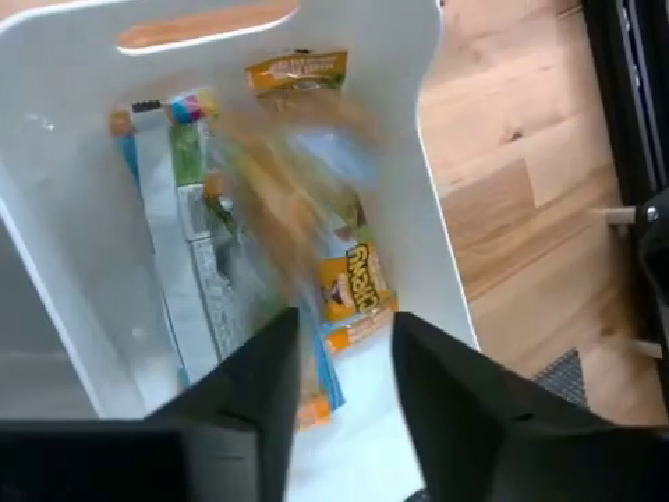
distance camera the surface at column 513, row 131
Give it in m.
0.291
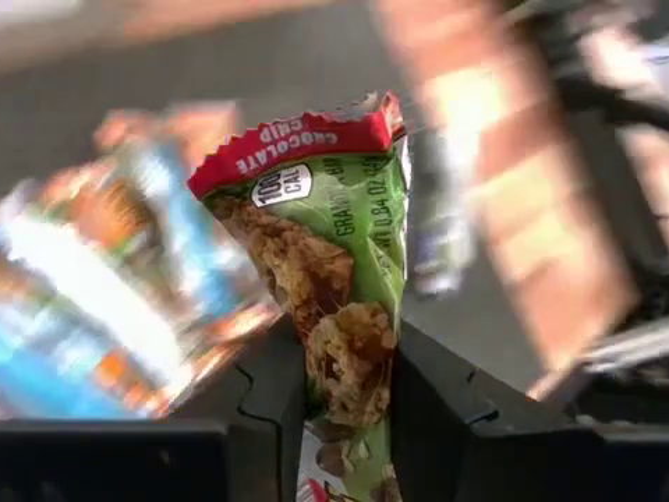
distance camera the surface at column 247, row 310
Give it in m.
0.253
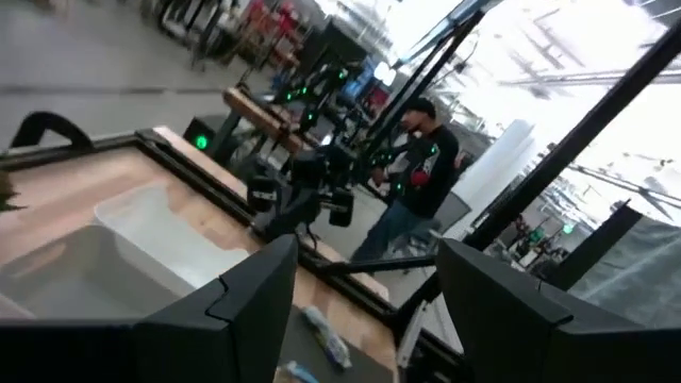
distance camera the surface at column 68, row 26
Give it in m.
3.183
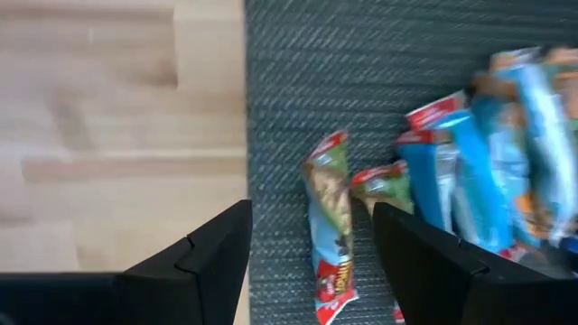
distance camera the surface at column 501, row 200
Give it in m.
0.202
